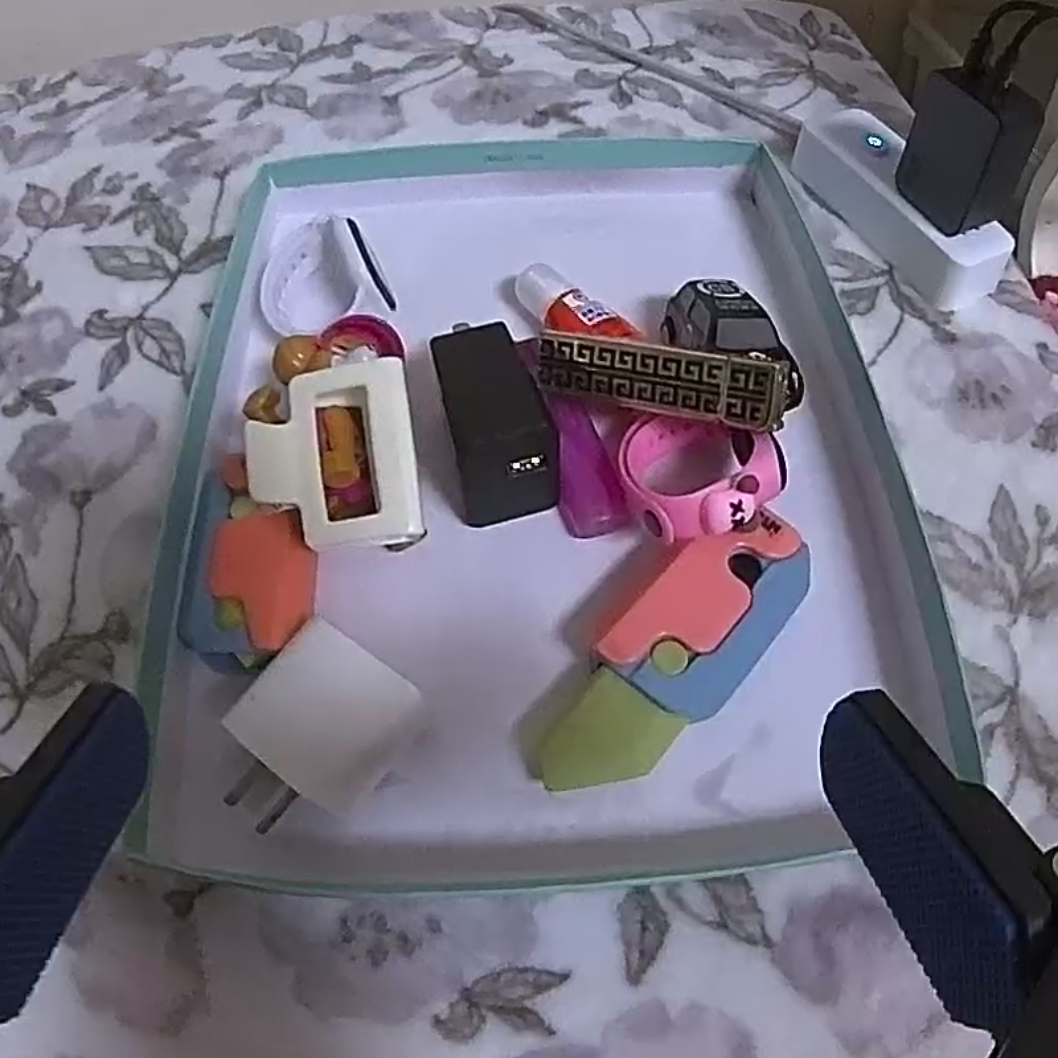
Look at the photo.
1. Reading the picture like a line of English text, which of the white plug or the black charger would you reach first?
the white plug
2. In the camera image, the white plug is present on which side of the black charger: left or right?
left
3. When the cream hair clip is pulled away from the gold patterned bar, which side of the cream hair clip goes first, right or left?
left
